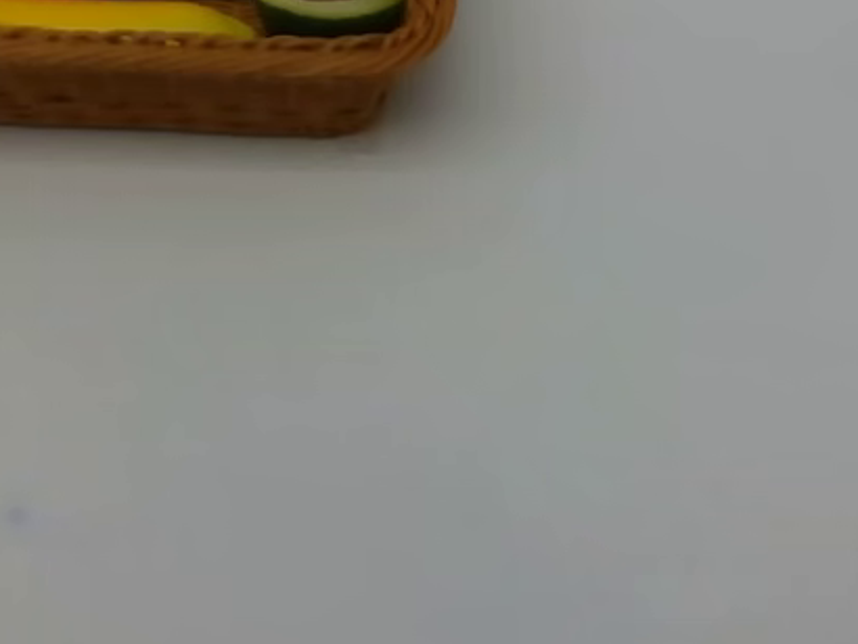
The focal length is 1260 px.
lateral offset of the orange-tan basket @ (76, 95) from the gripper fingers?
left: 122mm
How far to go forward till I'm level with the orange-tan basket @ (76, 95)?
roughly 415mm
